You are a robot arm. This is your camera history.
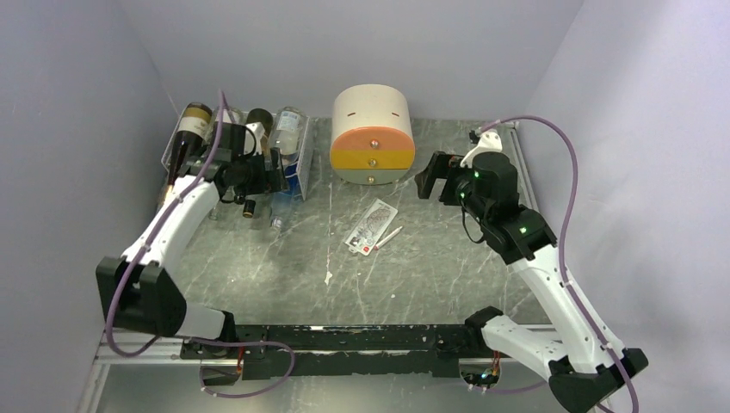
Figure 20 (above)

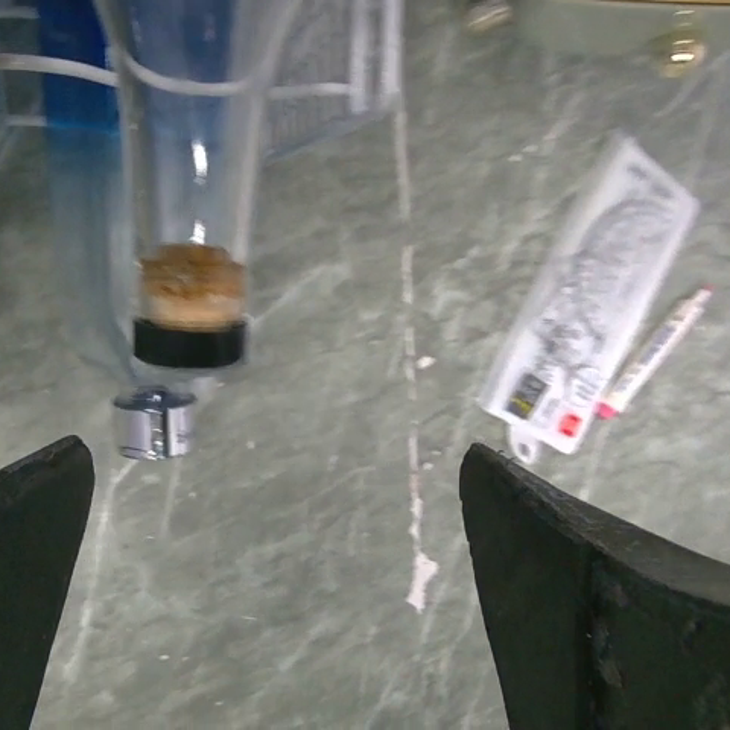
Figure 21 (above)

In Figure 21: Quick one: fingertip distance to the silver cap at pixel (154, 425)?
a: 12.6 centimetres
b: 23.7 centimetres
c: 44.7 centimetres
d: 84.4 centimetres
a
